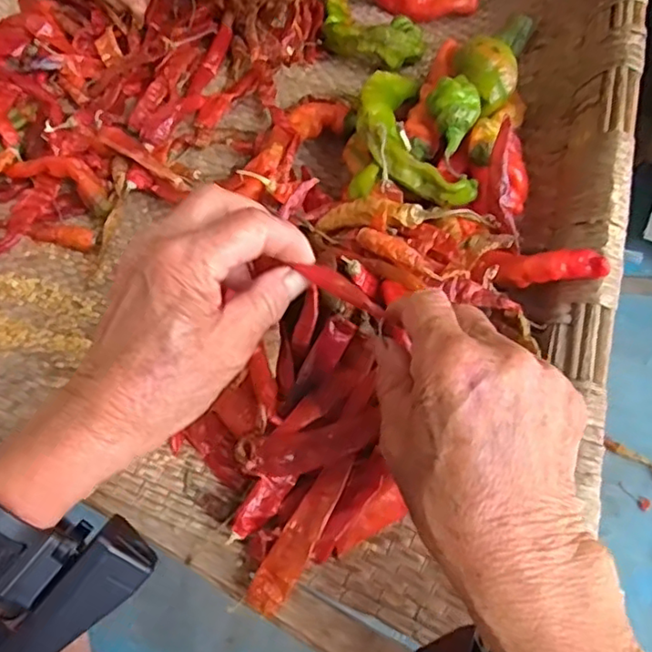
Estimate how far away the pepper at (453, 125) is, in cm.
40.6
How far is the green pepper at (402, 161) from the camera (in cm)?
41.1
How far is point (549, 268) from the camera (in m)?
0.343
